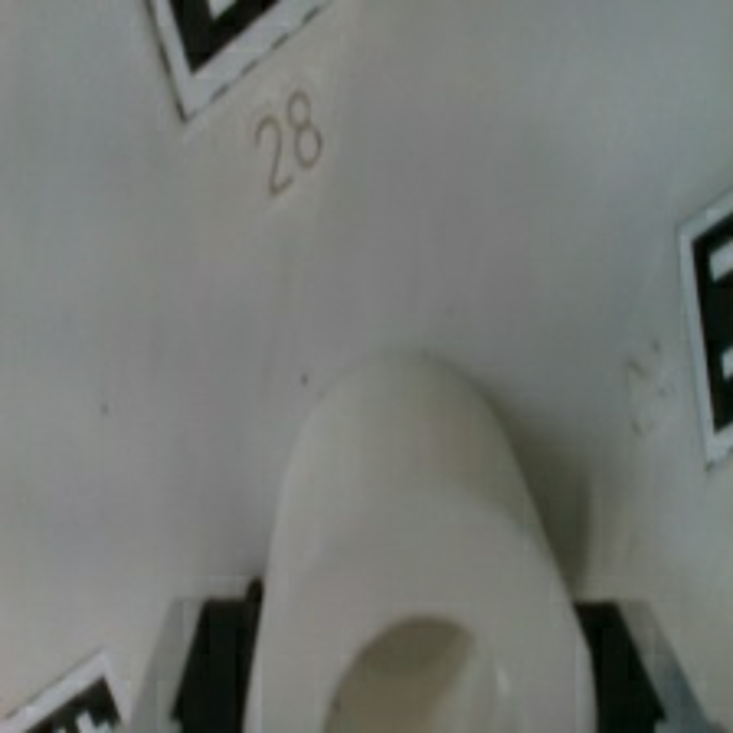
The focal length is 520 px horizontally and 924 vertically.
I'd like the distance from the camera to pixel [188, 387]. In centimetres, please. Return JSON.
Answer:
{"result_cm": 9.0}
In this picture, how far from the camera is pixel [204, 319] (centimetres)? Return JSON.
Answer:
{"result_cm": 8.8}
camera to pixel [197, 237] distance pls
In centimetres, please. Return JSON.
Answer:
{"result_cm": 8.6}
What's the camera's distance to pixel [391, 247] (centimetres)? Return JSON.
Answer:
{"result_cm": 8.8}
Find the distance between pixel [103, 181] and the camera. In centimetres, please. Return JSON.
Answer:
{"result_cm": 8.4}
